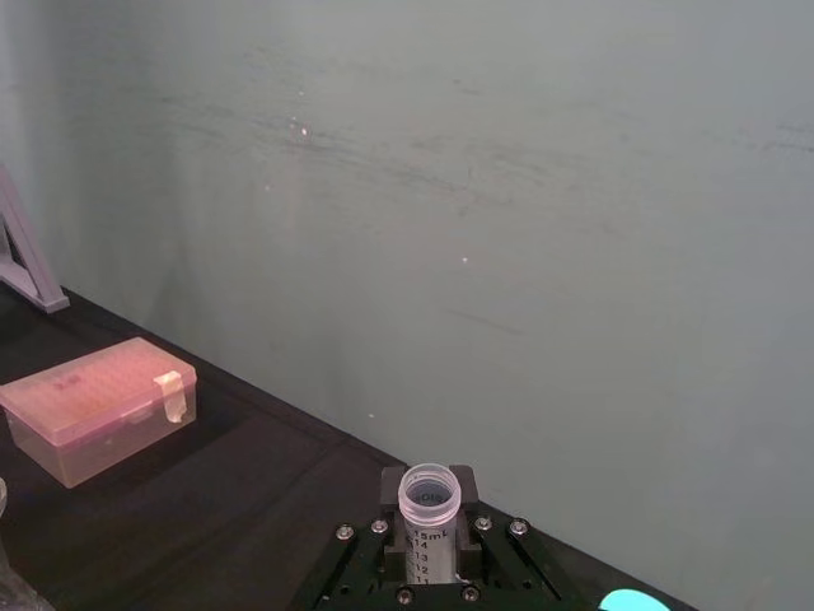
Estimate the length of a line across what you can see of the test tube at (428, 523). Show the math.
Actual size ≈ 1.3 cm
Opposite edges: (406, 523), (455, 523)
Size in the image = 455 - 406 = 49 px
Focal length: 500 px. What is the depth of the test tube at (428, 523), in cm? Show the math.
Depth = focal length * actual size / size in the image = 500 * 1.3 / 49 = 13.3 cm
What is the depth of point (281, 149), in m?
0.846
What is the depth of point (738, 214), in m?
0.542
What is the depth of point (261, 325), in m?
1.019
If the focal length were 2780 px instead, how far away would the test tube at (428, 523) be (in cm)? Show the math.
Depth = focal length * actual size / size in the image = 2780 * 1.3 / 49 = 73.8 cm
